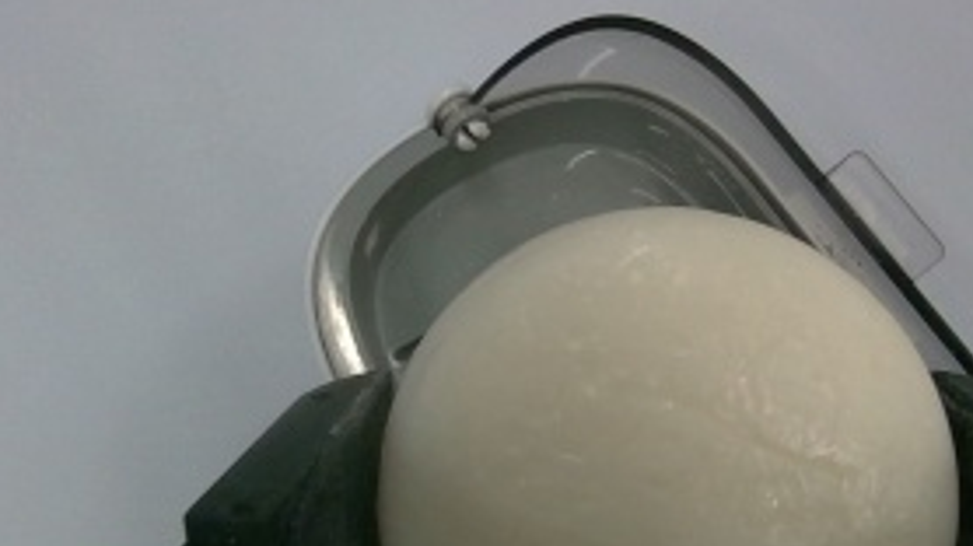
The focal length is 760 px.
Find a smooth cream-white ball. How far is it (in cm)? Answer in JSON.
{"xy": [666, 488], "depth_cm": 7.3}
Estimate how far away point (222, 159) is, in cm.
19.4
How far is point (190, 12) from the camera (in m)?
0.203
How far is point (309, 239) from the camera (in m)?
0.187
